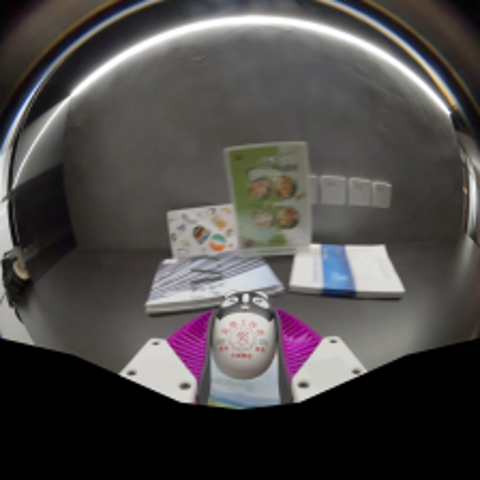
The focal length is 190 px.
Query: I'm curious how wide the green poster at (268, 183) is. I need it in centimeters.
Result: ~21.5 cm.
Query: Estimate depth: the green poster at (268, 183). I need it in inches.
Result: ~18.5 in.
